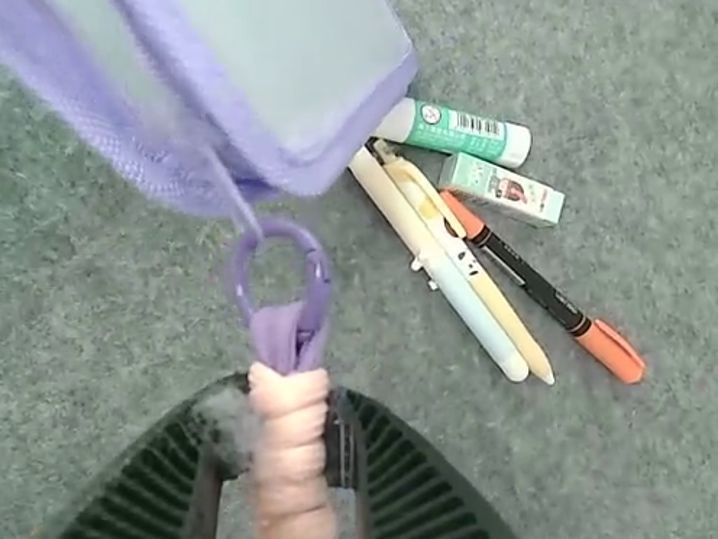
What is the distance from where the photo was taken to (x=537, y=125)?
33.6 centimetres

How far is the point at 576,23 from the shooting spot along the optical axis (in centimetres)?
35.0

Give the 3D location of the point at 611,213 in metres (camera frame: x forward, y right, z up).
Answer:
(0.346, 0.131, 0.029)

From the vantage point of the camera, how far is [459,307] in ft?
1.01

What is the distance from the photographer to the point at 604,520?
329 millimetres

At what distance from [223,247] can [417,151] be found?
10.3 cm

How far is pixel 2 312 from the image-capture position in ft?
0.82

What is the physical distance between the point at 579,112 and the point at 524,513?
0.20 m

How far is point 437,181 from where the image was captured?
31.6 centimetres

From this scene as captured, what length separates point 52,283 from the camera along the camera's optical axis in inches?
10.11

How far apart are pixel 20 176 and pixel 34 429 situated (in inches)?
3.94

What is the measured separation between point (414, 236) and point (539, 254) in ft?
0.23

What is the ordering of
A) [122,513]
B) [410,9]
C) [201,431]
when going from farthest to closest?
[410,9] > [201,431] > [122,513]

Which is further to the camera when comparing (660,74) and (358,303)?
(660,74)

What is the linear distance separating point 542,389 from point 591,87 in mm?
158

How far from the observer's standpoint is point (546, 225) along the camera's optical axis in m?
0.33

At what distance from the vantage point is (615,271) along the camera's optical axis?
13.53 inches

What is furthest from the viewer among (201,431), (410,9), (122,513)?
(410,9)

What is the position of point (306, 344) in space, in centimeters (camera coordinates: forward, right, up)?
(12.7, -1.0, -1.5)

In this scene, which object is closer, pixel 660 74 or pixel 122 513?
pixel 122 513

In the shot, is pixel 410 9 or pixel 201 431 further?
pixel 410 9

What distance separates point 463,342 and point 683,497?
15.0cm

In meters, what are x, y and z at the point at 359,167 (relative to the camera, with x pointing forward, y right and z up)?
(0.296, 0.000, 0.046)
